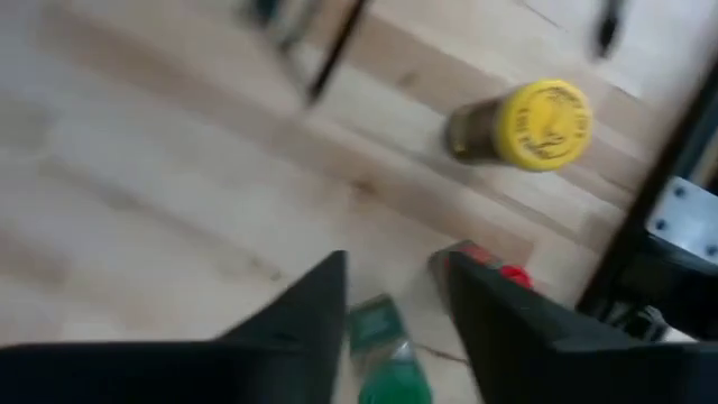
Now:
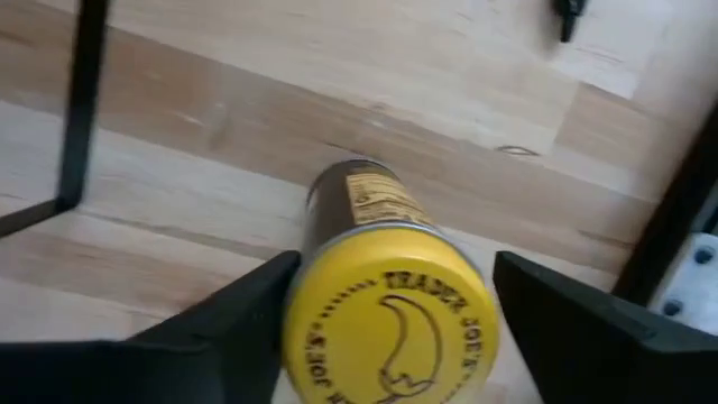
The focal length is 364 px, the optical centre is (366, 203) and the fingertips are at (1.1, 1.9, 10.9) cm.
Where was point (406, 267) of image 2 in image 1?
[559, 87]
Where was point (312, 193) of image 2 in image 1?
[451, 119]
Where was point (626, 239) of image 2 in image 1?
[630, 187]
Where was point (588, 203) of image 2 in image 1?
[609, 158]
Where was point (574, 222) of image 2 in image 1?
[599, 169]
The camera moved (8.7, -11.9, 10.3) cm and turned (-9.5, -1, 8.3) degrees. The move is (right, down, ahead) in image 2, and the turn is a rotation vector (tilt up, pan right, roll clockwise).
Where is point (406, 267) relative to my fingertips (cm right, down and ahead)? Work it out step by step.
Match in image 1: (559, 87)
Lens distortion: small
Without the rotation = (559, 87) rotated by (9.5, 1, -8.3) degrees = (558, -16)
Parallax in y = -16 - 267 = -283 px
Pixels from centre = -16 - 203 = -219 px
Depth = (focal length · move down - pixels from centre · move ahead) / parallax = (364 · (-11.9) - (-219) · 10.3) / (-283) = (-4331.6 - (-2255.7)) / (-283) = -2075.9 / (-283) = 7.3 cm
Right of the camera = (x - centre x) · depth / focal length = (406 - 366) · 7.3 / 364 = 0.8 cm
Down from the camera = (y - centre y) · depth / focal length = (267 - 203) · 7.3 / 364 = 1.3 cm
Offset = (right, down, depth) - fingertips = (0.8, 1.3, 7.3) - (1.1, 1.9, 10.9) = (-0.3, -0.6, -3.6) cm
If I closed now, would that point be between the fingertips? no
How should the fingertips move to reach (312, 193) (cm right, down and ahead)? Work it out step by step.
Match in image 1: (451, 119)
Lens distortion: small
Without the rotation = (451, 119) rotated by (9.5, 1, -8.3) degrees = (444, 39)
Parallax in y = 39 - 193 = -154 px
Pixels from centre = 39 - 203 = -164 px
Depth = (focal length · move down - pixels from centre · move ahead) / parallax = (364 · (-11.9) - (-164) · 10.3) / (-154) = (-4331.6 - (-1689.2)) / (-154) = -2642.4 / (-154) = 17.2 cm
Right of the camera = (x - centre x) · depth / focal length = (312 - 366) · 17.2 / 364 = -2.6 cm
Down from the camera = (y - centre y) · depth / focal length = (193 - 203) · 17.2 / 364 = -0.5 cm
Offset = (right, down, depth) - fingertips = (-2.6, -0.5, 17.2) - (1.1, 1.9, 10.9) = (-3.7, -2.4, 6.3) cm
If I closed now, would that point be between the fingertips? no
